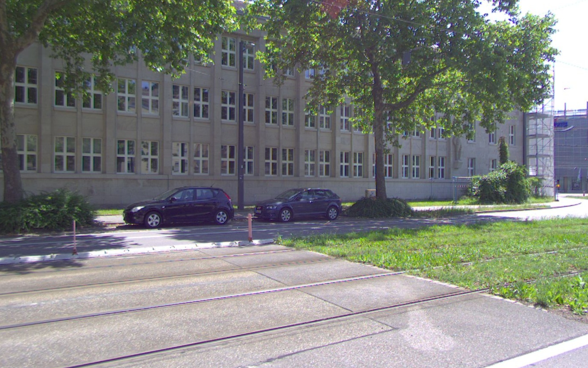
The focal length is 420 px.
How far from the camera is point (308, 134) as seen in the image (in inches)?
1249

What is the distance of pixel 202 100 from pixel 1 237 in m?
17.1

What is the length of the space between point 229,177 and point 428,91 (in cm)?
1390

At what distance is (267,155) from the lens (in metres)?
30.0

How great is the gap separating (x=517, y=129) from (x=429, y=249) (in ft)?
138

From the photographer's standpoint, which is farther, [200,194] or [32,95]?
[32,95]

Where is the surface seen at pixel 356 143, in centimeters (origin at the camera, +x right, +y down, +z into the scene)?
(492, -312, 3416)

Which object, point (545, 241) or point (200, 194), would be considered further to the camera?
point (200, 194)

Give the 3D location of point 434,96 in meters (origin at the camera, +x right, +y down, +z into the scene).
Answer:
(8.07, -4.83, 24.85)

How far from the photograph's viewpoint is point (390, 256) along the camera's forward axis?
27.0 ft

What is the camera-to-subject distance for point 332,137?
32.6 meters

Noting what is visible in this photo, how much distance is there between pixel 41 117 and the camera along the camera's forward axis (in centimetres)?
2190

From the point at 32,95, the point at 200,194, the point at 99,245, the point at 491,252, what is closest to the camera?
the point at 491,252

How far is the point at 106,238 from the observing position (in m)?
11.4

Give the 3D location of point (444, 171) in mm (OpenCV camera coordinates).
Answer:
(13850, -1127, 39890)

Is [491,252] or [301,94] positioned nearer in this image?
[491,252]

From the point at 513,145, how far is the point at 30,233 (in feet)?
148

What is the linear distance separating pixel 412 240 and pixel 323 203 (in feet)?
28.1

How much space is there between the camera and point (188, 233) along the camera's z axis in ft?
41.4

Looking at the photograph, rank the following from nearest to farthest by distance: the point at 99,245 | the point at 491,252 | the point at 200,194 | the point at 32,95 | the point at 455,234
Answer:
the point at 491,252, the point at 99,245, the point at 455,234, the point at 200,194, the point at 32,95

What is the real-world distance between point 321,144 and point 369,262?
81.7 feet

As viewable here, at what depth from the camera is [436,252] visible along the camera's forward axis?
28.4 feet

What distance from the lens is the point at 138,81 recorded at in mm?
24969
